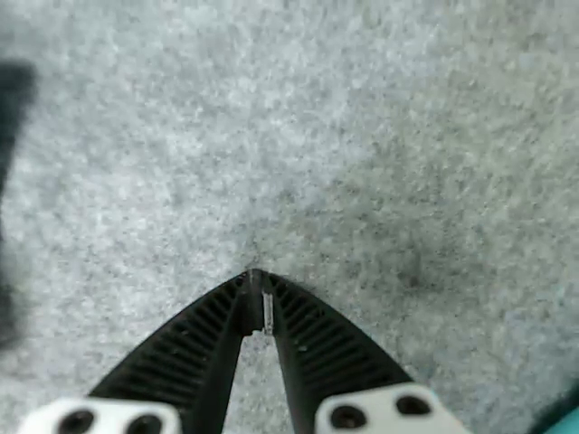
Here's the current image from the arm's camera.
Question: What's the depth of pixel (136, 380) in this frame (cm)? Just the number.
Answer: 8.5

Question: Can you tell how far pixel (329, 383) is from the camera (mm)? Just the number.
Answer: 84

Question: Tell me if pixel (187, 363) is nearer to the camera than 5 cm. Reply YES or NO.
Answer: NO

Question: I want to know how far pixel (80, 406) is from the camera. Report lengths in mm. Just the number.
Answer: 75

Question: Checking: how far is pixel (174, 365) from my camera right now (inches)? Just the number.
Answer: 3.5

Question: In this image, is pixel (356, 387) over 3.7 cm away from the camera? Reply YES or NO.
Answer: YES

